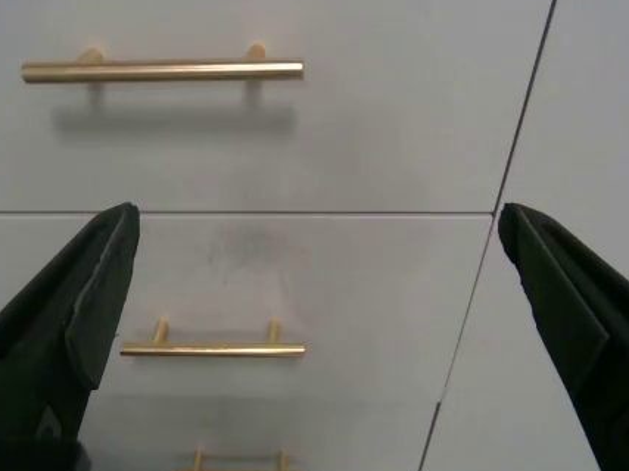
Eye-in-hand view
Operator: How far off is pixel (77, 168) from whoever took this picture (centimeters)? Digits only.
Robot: 32.5
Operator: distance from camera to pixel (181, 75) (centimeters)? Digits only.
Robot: 25.2
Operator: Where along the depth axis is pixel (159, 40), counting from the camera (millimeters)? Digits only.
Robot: 276
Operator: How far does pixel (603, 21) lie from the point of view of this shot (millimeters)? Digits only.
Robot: 292
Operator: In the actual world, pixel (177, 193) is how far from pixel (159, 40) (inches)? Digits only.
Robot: 4.3
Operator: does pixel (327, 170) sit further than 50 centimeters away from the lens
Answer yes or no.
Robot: No
